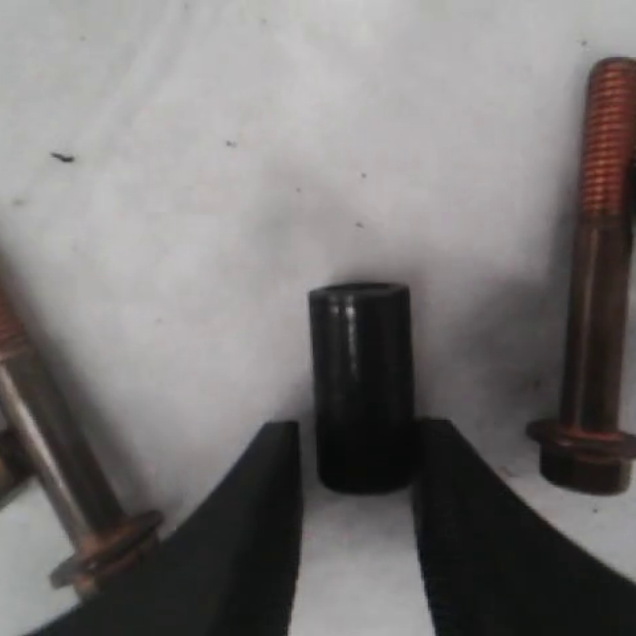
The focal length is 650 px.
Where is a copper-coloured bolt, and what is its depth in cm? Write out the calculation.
Location: (586, 451)
Opposite edges: (585, 120), (590, 493)
Size in the image = sqrt((590 - 585)**2 + (493 - 120)**2) = 373 px
True size ~ 6.4 cm
Depth = focal length * true size / size in the image = 650 * 6.4 / 373 = 11.2 cm
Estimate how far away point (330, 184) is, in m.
0.122
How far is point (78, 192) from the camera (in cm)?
11.9
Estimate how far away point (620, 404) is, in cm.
12.8
